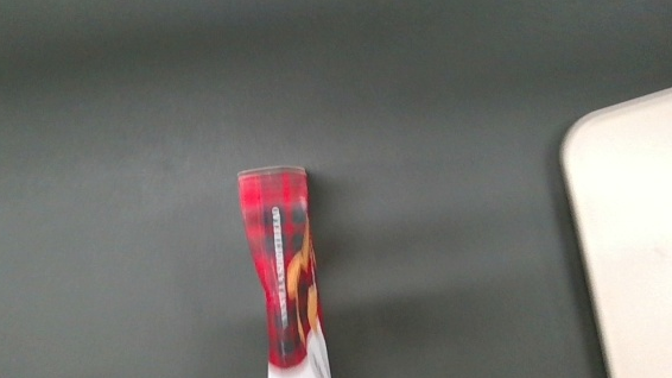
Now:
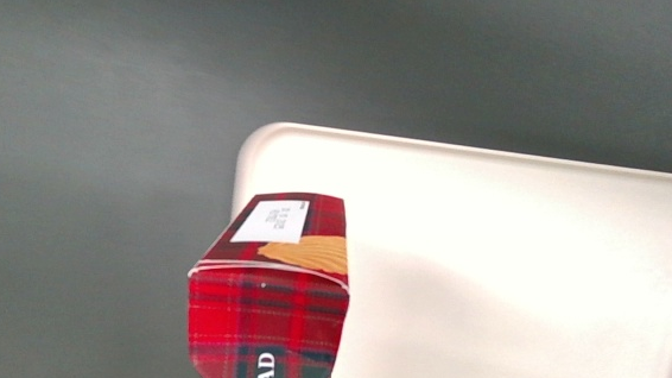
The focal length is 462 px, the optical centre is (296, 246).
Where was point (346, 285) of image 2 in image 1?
moved
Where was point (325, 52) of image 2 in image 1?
[589, 40]
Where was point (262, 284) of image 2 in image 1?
moved
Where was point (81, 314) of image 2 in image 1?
[454, 373]
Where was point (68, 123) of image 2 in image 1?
[381, 205]
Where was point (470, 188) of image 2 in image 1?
out of view
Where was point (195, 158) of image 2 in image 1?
[507, 186]
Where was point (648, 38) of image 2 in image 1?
out of view
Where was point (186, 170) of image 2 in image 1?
[503, 199]
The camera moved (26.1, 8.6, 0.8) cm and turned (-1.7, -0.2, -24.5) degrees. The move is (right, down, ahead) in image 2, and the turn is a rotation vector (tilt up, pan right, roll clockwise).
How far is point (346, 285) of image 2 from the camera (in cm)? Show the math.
Match in image 1: it moved, so can't triangulate
Depth ≈ 11.8 cm
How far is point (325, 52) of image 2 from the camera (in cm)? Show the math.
Match in image 1: (589, 40)
Lens distortion: small
Corrected for the turn = (589, 40) rotated by (1.7, 0.2, 24.5) degrees = (657, 166)
Disparity in x = 657 - 325 = 332 px
Pixels from centre = 657 - 296 = 361 px
Depth = (focal length * move right - pixels from centre * move ahead) / disparity = (462 * 26.1 - 361 * 0.8) / 332 = (12058.2 - 288.8) / 332 = 11769.4 / 332 = 35.4 cm
